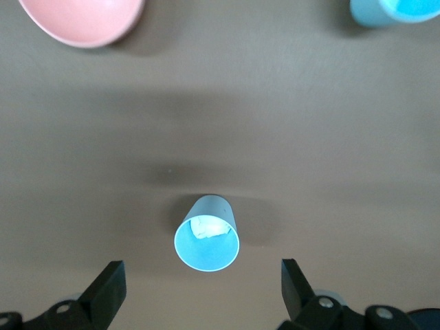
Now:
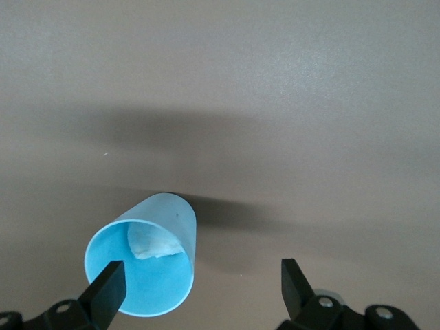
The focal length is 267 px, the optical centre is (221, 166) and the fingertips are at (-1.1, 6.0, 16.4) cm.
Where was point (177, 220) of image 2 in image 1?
[225, 213]
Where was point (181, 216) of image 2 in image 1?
[227, 211]
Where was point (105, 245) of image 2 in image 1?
[181, 233]
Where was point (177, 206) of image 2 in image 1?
[222, 204]
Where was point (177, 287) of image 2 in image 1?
[228, 253]
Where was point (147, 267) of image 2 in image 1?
[205, 243]
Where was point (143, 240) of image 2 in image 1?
[200, 227]
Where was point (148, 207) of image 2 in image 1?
[203, 207]
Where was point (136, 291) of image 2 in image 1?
[202, 259]
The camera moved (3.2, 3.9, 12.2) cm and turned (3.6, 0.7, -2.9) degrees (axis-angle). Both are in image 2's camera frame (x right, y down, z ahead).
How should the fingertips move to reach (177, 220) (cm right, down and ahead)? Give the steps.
In image 1: (225, 213)
Lens distortion: small
Without the rotation = (225, 213) rotated by (-3.6, -0.7, 2.9) degrees = (219, 231)
Shift in x = 219 − 177 = 42 px
Pixels from centre = 219 − 221 = -2 px
Depth = (focal length × move right − pixels from centre × move ahead) / shift = (267 × 3.2 − (-2) × 12.2) / 42 = (854.4 − (-24.4)) / 42 = 878.8 / 42 = 20.9 cm
Right of the camera = (x − centre x) × depth / focal length = (177 − 221) × 20.9 / 267 = -3.4 cm
Down from the camera = (y − centre y) × depth / focal length = (220 − 166) × 20.9 / 267 = 4.2 cm
Offset = (right, down, depth) − fingertips = (-3.4, 4.2, 20.9) − (-1.1, 6.0, 16.4) = (-2.3, -1.8, 4.5) cm
Would closing now pinch that exact spot? no
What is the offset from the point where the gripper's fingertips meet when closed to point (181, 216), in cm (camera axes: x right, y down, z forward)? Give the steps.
In image 1: (227, 211)
Lens distortion: small
Without the rotation = (227, 211) rotated by (-3.6, -0.7, 2.9) degrees = (221, 229)
Shift in x = 221 − 181 = 40 px
Pixels from centre = 221 − 221 = 0 px
Depth = (focal length × move right − pixels from centre × move ahead) / shift = (267 × 3.2 − 0 × 12.2) / 40 = (854.4 − 0) / 40 = 854.4 / 40 = 21.4 cm
Right of the camera = (x − centre x) × depth / focal length = (181 − 221) × 21.4 / 267 = -3.2 cm
Down from the camera = (y − centre y) × depth / focal length = (216 − 166) × 21.4 / 267 = 4.0 cm
Offset = (right, down, depth) − fingertips = (-3.2, 4.0, 21.4) − (-1.1, 6.0, 16.4) = (-2.1, -2.0, 5.0) cm
Would closing now pinch that exact spot? no
